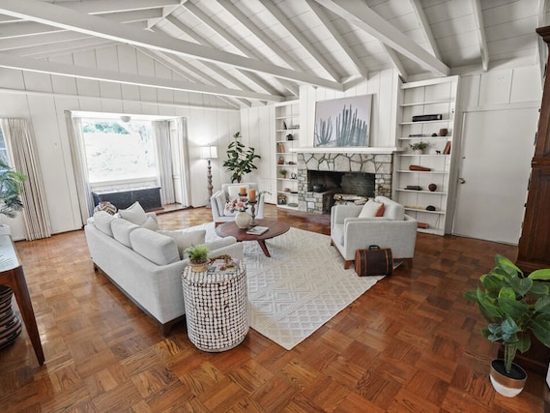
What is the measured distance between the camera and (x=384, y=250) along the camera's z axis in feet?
11.2

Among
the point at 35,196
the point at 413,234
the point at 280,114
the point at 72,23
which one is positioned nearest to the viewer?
the point at 72,23

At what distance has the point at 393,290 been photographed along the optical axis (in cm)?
312

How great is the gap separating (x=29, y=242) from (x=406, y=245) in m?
6.10

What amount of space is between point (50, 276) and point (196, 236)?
2362mm

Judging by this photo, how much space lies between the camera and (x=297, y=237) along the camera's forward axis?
4.93 m

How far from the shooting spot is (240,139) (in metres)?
8.30

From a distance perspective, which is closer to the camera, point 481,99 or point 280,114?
point 481,99

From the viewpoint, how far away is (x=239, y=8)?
4.17 m

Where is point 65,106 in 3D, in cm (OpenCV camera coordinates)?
(-386, -184, 559)

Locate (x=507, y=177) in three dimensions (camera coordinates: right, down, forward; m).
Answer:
(3.56, -0.44, 4.29)

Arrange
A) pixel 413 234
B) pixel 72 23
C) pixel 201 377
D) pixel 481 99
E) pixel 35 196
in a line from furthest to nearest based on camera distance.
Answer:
pixel 35 196, pixel 481 99, pixel 413 234, pixel 72 23, pixel 201 377

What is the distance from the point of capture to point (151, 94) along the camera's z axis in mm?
6624

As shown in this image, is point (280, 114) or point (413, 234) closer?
point (413, 234)

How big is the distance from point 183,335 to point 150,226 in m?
1.34

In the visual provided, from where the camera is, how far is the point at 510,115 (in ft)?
13.6

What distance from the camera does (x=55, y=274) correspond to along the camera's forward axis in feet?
12.6

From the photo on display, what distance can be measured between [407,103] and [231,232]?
384cm

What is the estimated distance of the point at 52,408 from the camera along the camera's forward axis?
1.85 meters

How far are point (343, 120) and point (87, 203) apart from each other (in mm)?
5682

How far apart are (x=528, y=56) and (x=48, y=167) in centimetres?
789

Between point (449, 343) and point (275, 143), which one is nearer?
point (449, 343)

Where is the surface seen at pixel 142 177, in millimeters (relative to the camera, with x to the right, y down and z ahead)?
(-3457, -762, 7847)
